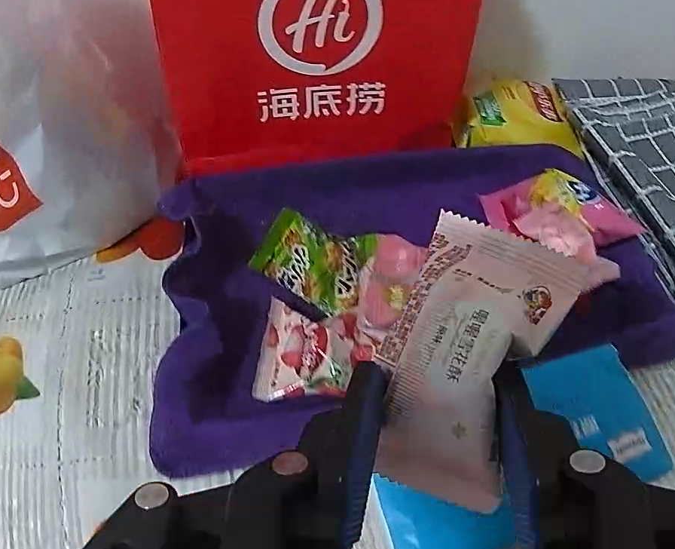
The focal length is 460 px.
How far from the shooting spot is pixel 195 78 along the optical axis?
0.970 ft

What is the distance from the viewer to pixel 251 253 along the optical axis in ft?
1.139

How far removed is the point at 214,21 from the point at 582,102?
1.121 feet

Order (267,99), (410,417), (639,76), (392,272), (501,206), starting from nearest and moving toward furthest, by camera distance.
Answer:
1. (410,417)
2. (392,272)
3. (267,99)
4. (501,206)
5. (639,76)

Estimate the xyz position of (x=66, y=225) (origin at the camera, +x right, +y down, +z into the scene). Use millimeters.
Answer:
(-211, -34, 311)

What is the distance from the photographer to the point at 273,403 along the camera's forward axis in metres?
0.262

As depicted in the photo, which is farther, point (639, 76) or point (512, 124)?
point (639, 76)

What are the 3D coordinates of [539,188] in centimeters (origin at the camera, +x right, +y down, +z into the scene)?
(14.9, -6.4, 31.7)

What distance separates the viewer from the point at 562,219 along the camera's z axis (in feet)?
0.886

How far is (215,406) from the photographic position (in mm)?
249

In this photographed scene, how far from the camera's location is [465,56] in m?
0.306

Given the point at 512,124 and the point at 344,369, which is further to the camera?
the point at 512,124

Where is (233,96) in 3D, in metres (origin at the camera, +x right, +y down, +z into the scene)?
(-0.080, -0.126, 0.314)

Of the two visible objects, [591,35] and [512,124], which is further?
[591,35]

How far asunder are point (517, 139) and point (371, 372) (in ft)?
1.130

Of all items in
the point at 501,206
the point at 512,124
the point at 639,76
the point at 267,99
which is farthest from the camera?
the point at 639,76

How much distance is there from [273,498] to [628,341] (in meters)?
0.271

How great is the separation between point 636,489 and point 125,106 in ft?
1.229

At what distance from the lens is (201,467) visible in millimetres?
245

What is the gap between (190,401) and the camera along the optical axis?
239 millimetres

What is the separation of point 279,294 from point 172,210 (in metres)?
0.101

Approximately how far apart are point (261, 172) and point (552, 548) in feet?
1.105

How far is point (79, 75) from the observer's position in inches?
10.53
